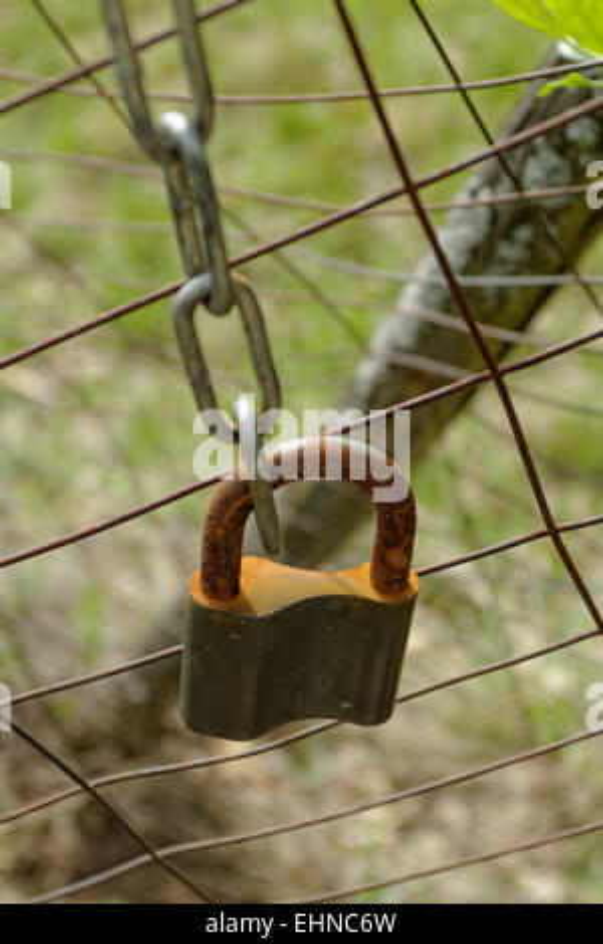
1. Can you estimate how far the rusty padlock shackle at pixel (320,456) is from the padlock at pixel (298,613)?
4.2 centimetres.
2. Estimate depth: the rusty padlock shackle.
37.9 centimetres.
3. What is the direct line distance between the surface at (324,452) and the surface at (378,641)?
5.1 centimetres.
4. In this picture, how far from the camera is the padlock?
40.2 centimetres.
5. How far is the surface at (284,653) from me, looking through this camera?
40.9 centimetres.
6. From this vantage point, how far off is the surface at (591,131)?
52.7 centimetres.
7. What distance separates the surface at (378,641) from the camera?
40.5 centimetres.
8. Say the depth of the surface at (324,452).
37.9 centimetres.
